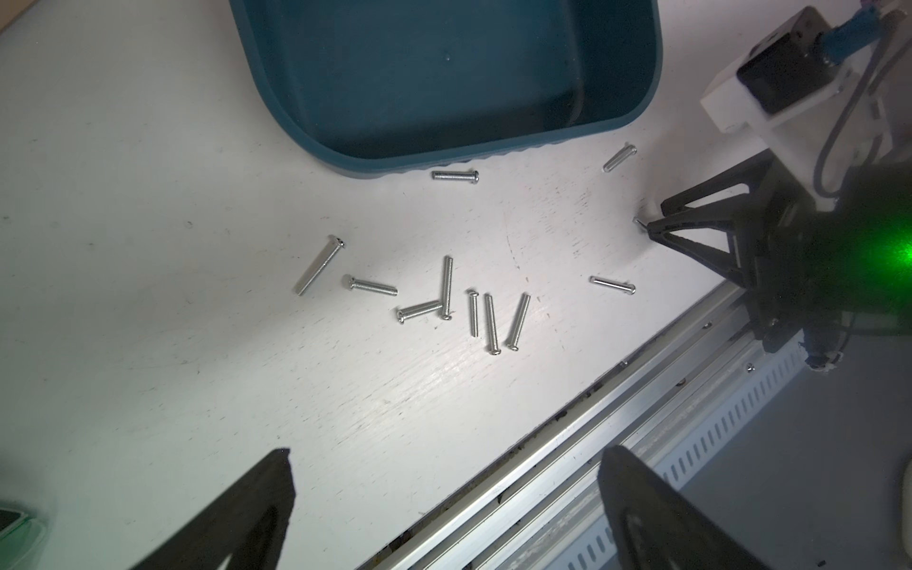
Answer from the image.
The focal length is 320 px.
sideways alignment to the short screw at (489,299):
right: 1.2 in
axial distance tip to the short screw at (489,299):
5.9 in
